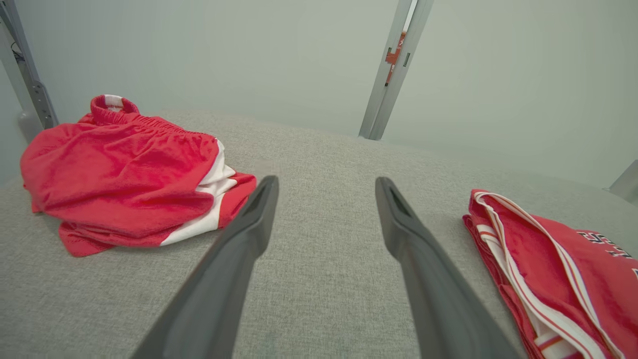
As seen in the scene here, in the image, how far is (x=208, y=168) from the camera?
8.39 inches

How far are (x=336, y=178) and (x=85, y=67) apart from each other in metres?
0.83

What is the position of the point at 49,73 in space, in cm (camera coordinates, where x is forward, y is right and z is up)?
(66.6, -78.7, 29.0)

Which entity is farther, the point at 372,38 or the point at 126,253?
the point at 372,38

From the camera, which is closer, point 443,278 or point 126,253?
point 443,278

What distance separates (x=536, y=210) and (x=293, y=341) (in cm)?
38.4

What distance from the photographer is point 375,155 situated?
1.279ft

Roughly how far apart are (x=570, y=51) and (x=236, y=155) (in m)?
0.91

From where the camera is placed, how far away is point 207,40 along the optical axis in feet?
2.05

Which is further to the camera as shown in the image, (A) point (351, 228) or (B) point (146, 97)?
(B) point (146, 97)

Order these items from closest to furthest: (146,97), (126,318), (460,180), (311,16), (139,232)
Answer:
(126,318) → (139,232) → (460,180) → (311,16) → (146,97)

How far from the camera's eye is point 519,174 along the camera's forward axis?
0.46m

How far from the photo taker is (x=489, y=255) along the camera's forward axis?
23.6 centimetres

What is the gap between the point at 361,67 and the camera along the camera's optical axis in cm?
66.0

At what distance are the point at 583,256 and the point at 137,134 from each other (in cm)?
43.5

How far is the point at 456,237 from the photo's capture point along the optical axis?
0.26 metres

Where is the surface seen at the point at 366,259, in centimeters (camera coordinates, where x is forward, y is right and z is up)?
(21.8, 4.3, -7.9)

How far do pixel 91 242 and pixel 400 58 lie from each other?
711 millimetres

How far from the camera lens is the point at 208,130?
36.4cm

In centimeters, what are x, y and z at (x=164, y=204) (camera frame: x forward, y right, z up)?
(19.5, -12.4, -2.6)

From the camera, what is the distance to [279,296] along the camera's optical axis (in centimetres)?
18.0

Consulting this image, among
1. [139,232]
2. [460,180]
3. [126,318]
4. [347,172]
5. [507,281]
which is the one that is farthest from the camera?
[460,180]

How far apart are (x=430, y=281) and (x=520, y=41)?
32.98 inches
